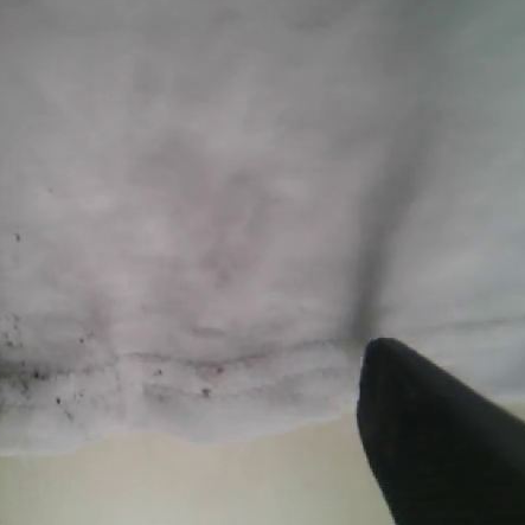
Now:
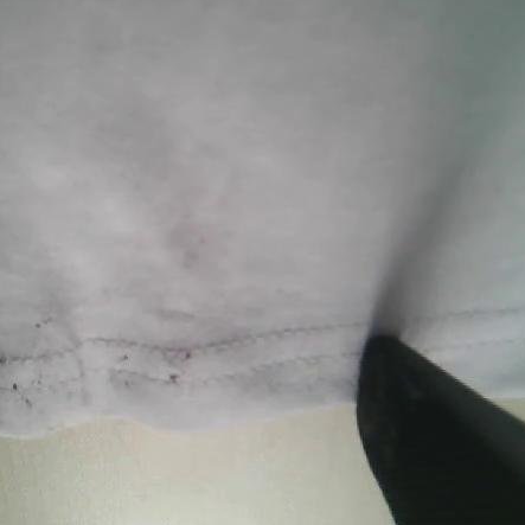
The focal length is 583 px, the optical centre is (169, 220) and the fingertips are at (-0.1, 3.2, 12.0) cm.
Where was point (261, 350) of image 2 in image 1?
[284, 363]
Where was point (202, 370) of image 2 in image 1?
[232, 384]
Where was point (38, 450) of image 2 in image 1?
[76, 466]
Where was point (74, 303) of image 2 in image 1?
[114, 320]
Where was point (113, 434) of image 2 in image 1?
[145, 449]
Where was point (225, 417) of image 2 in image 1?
[253, 429]
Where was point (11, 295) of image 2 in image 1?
[57, 313]
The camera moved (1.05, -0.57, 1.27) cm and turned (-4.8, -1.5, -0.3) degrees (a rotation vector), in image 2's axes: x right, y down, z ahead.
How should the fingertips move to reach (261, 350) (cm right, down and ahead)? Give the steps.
Same point in image 1: (284, 363)
Lens distortion: small
Without the rotation = (284, 363) rotated by (4.8, 1.5, 0.3) degrees = (297, 313)
Disparity in y = 313 - 350 = -37 px
Pixels from centre = 313 - 220 = 93 px
Depth = (focal length * move down - pixels from centre * move ahead) / disparity = (583 * (-0.57) - 93 * 1.27) / (-37) = (-332.31 - 118.11) / (-37) = -450.42 / (-37) = 12.2 cm
Right of the camera = (x - centre x) * depth / focal length = (261 - 169) * 12.2 / 583 = 1.9 cm
Down from the camera = (y - centre y) * depth / focal length = (350 - 220) * 12.2 / 583 = 2.7 cm
From the fingertips = (right, down, depth) - fingertips = (1.9, 2.7, 12.2) - (-0.1, 3.2, 12.0) = (2.0, -0.5, 0.2) cm
Between the fingers? yes
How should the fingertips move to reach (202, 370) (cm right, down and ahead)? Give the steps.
Same point in image 1: (232, 384)
Lens distortion: small
Without the rotation = (232, 384) rotated by (4.8, 1.5, 0.3) degrees = (245, 333)
Disparity in x = 245 - 202 = 43 px
Pixels from centre = 245 - 169 = 76 px
Depth = (focal length * move right - pixels from centre * move ahead) / disparity = (583 * 1.05 - 76 * 1.27) / 43 = (612.15 - 96.52) / 43 = 515.63 / 43 = 12.0 cm
Right of the camera = (x - centre x) * depth / focal length = (202 - 169) * 12.0 / 583 = 0.7 cm
Down from the camera = (y - centre y) * depth / focal length = (370 - 220) * 12.0 / 583 = 3.1 cm
From the fingertips = (right, down, depth) - fingertips = (0.7, 3.1, 12.0) - (-0.1, 3.2, 12.0) = (0.8, -0.1, 0.0) cm
Between the fingers? yes
